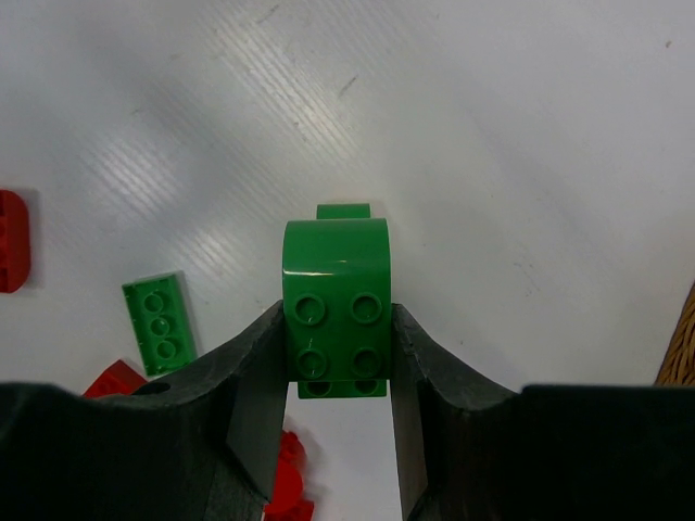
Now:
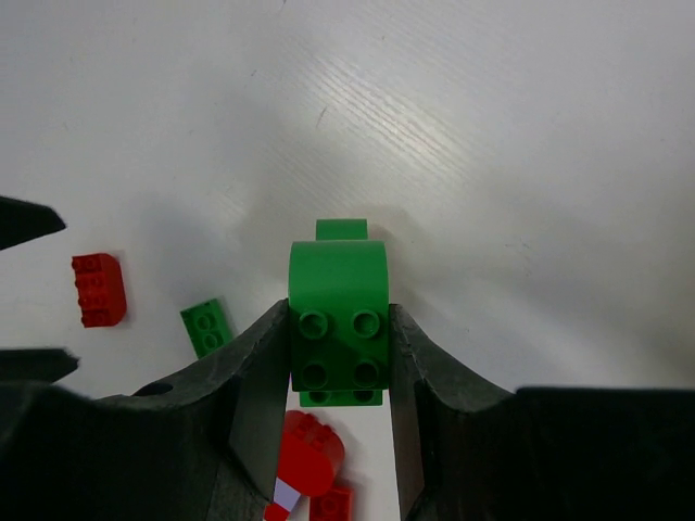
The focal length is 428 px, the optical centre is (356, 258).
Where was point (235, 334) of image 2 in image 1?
[191, 321]
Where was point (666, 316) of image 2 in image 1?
[629, 345]
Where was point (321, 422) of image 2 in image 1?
[286, 430]
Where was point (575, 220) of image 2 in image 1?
[577, 250]
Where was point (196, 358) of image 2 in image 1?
[129, 345]
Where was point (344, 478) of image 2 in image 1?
[299, 488]
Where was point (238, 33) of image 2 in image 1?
out of view
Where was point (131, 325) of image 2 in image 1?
[38, 294]
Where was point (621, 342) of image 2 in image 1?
[590, 365]
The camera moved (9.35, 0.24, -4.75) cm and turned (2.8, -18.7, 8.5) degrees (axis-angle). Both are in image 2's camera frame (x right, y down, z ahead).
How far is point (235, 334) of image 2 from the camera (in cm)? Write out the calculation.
Same point in image 1: (191, 321)
Lens distortion: small
With the camera's turn undone = (191, 321) rotated by (-2.8, 18.7, -8.5) degrees = (349, 350)
Disparity in x = 349 - 235 = 114 px
Pixels from centre = 349 - 356 = -7 px
Depth = (focal length · move right - pixels from centre · move ahead) / disparity = (428 · 9.35 - (-7) · (-4.75)) / 114 = (4001.8 - 33.25) / 114 = 3968.55 / 114 = 34.8 cm
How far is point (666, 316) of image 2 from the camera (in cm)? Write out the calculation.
Same point in image 1: (629, 345)
Lens distortion: small
With the camera's turn undone = (629, 345) rotated by (-2.8, 18.7, -8.5) degrees = (912, 332)
Disparity in x = 912 - 666 = 246 px
Pixels from centre = 912 - 356 = 556 px
Depth = (focal length · move right - pixels from centre · move ahead) / disparity = (428 · 9.35 - 556 · (-4.75)) / 246 = (4001.8 - (-2641)) / 246 = 6642.8 / 246 = 27.0 cm
